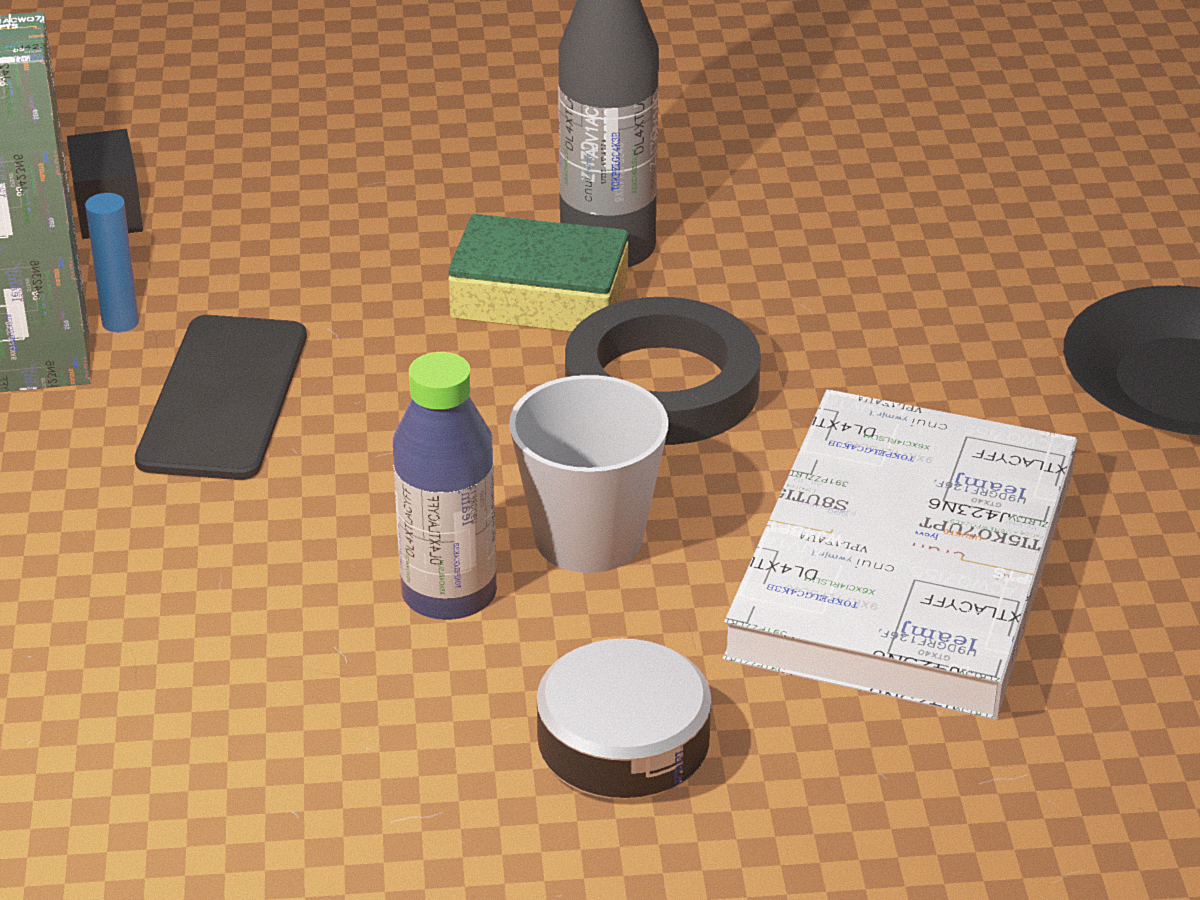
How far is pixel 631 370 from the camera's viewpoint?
1.575m

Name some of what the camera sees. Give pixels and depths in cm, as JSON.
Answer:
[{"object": "sponge", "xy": [536, 272], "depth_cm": 159.1}, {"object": "bottle", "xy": [444, 493], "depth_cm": 134.9}]

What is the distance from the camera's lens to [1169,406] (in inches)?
60.69

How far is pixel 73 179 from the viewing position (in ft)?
5.474

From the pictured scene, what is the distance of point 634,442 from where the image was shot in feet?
4.732

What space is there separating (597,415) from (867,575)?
0.565ft

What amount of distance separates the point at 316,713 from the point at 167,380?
0.955 feet

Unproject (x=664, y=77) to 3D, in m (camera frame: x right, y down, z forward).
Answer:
(0.044, -0.256, 1.845)

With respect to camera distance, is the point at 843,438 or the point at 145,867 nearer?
the point at 145,867

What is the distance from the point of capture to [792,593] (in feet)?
4.522

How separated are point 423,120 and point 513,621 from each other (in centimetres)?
51.0

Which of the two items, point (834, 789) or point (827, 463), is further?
point (827, 463)

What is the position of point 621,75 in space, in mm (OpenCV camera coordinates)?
(13, -220, 1575)

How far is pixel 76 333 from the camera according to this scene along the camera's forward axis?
5.053 feet

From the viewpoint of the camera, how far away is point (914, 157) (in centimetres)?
176.3

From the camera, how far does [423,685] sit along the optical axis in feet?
4.467

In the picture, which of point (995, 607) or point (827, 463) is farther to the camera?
point (827, 463)

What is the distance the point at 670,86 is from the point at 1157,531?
540mm
